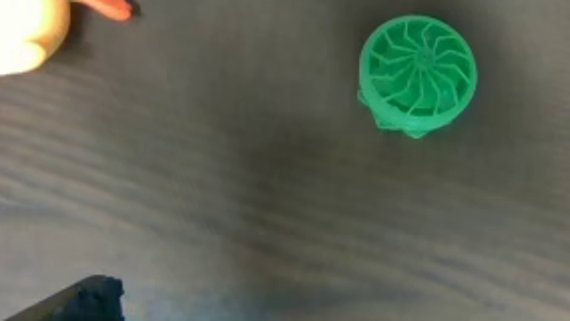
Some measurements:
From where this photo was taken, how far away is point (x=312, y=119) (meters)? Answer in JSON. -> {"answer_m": 0.296}
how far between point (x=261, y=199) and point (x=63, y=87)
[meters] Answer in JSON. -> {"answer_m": 0.097}
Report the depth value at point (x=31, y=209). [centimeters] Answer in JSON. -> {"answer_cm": 28.8}
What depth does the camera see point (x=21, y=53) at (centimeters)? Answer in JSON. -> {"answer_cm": 26.9}
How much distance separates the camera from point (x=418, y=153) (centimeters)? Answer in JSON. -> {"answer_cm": 29.2}
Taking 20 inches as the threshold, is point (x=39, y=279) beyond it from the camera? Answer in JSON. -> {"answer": false}
